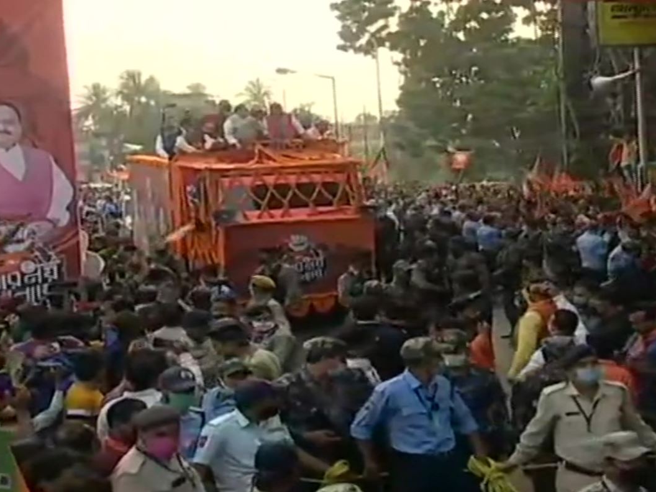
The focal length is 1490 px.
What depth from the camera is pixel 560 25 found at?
42804mm

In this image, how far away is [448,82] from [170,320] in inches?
1749

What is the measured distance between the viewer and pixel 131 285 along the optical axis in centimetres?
1306

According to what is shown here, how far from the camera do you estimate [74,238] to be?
14.6 m

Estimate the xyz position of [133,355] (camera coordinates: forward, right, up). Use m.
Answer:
(7.27, -0.94, -0.53)

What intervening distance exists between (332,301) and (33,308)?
784cm

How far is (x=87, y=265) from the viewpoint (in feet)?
50.1

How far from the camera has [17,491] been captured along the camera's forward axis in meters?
5.38

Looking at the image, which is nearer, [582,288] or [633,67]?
[582,288]

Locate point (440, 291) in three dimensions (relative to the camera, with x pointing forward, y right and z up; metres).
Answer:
(12.03, 0.91, -0.36)

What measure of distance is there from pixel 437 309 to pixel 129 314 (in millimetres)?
2246

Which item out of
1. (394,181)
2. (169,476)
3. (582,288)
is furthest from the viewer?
(394,181)

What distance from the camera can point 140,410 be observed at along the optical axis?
633 cm

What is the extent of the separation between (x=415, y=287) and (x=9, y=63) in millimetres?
4334

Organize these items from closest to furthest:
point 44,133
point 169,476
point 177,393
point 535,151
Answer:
1. point 169,476
2. point 177,393
3. point 44,133
4. point 535,151

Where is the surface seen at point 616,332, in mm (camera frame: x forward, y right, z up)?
(8990, 1737, -518)

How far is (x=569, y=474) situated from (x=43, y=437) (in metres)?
2.47

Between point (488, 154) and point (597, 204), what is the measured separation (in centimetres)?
2632

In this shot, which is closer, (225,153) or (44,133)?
(44,133)

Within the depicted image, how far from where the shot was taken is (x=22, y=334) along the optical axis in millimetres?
9721

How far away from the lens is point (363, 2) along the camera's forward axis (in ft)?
185

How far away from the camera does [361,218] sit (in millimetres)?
18624

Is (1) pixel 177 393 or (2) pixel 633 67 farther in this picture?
(2) pixel 633 67
